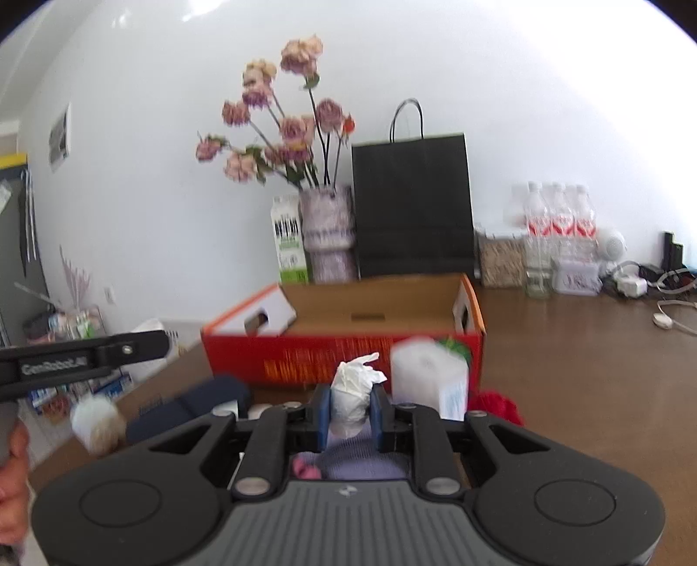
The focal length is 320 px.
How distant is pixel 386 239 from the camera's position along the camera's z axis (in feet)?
2.28

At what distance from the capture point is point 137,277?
1.20m

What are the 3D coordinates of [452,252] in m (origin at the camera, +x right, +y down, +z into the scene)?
(0.218, -0.129, 0.651)

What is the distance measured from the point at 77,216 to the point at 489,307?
195.8 centimetres

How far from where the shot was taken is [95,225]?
3.968 ft

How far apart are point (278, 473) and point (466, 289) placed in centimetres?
43.2

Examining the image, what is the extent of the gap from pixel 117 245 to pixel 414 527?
1.60 m

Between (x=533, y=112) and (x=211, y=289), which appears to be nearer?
(x=533, y=112)

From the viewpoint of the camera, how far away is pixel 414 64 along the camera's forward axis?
60.6cm

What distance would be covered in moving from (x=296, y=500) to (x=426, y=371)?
0.643 ft

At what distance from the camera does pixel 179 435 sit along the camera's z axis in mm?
76

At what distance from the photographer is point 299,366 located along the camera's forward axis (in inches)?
13.97

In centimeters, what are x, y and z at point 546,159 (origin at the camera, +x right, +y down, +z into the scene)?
(46.3, -36.3, 59.5)

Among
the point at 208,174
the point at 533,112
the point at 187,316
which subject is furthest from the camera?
the point at 187,316

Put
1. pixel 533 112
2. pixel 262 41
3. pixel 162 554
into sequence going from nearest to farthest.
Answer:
pixel 162 554 < pixel 533 112 < pixel 262 41

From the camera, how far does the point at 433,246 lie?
26.12 inches

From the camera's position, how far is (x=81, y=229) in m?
1.27

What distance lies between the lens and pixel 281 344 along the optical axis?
1.140ft

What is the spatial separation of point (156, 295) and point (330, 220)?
91.2cm

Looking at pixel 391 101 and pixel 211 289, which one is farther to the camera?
pixel 211 289

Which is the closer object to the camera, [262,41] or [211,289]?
[262,41]

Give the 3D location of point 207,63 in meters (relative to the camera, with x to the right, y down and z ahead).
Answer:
(-0.465, -0.824, 0.750)

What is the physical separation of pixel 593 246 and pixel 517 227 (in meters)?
0.21
